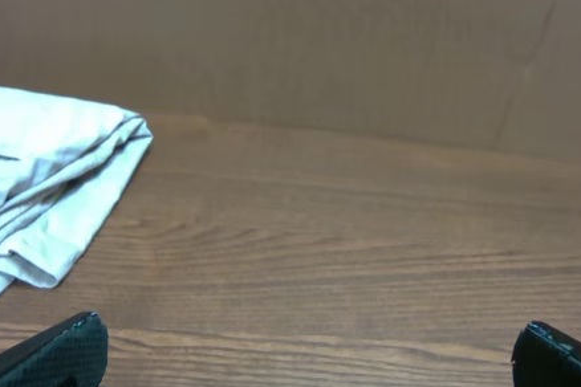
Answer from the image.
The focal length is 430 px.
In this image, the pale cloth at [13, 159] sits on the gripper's left.
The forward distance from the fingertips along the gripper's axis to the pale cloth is twenty-five centimetres.
